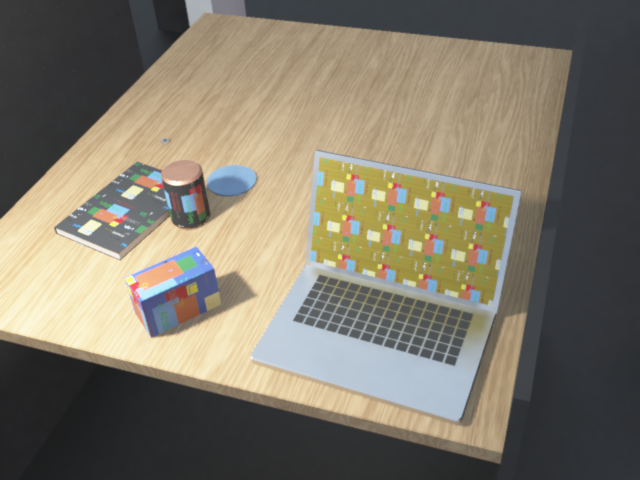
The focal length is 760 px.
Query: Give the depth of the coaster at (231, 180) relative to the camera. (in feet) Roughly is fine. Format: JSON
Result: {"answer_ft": 5}
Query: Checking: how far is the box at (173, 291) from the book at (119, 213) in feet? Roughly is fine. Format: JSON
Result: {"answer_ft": 1}
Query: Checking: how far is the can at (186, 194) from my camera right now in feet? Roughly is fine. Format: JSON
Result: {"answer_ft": 4}
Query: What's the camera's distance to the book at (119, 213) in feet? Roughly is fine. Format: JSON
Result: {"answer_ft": 5}
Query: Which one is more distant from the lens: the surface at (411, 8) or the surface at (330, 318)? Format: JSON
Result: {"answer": "surface at (411, 8)"}
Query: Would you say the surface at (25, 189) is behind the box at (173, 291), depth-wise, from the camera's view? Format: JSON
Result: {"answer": true}
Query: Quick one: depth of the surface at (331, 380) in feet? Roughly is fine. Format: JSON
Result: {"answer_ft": 4}
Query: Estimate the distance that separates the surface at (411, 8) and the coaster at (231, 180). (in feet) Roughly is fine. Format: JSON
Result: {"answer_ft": 10}
